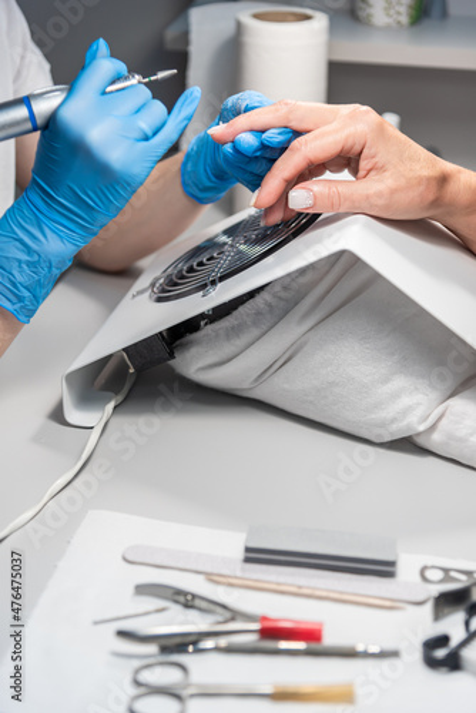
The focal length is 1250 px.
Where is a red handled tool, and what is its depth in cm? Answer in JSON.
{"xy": [220, 626], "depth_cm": 75.3}
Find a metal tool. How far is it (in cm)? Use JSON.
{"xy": [280, 648], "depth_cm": 74.1}
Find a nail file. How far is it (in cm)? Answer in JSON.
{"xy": [277, 573], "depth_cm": 78.7}
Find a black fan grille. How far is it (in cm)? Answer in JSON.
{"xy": [225, 255], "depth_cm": 93.9}
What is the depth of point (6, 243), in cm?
91.6
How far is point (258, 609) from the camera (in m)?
0.767
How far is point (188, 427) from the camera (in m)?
0.930
